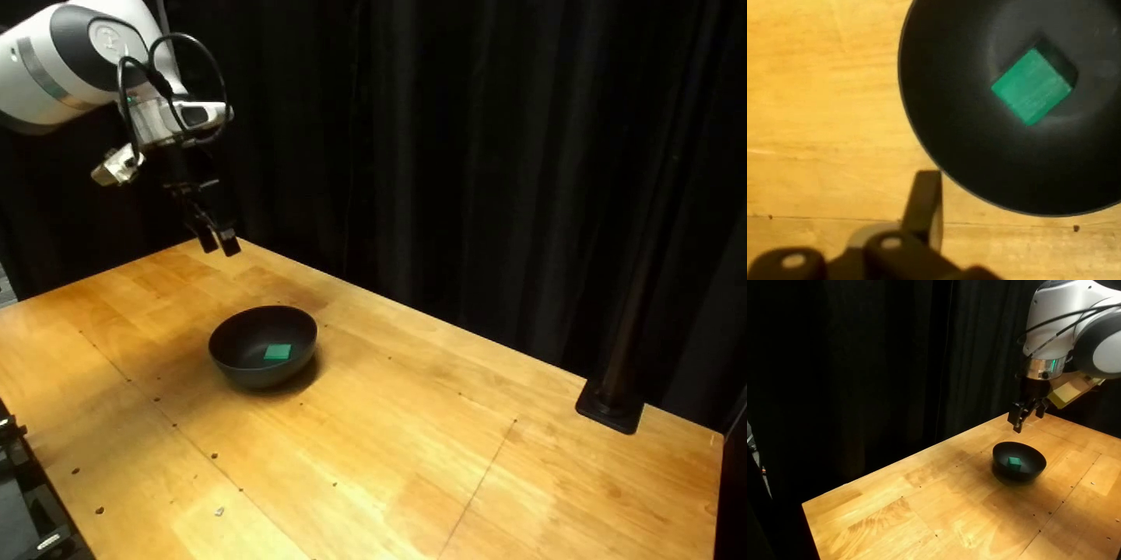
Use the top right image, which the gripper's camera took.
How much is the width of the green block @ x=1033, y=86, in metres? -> 0.049 metres
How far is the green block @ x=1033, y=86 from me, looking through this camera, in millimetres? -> 343 millimetres
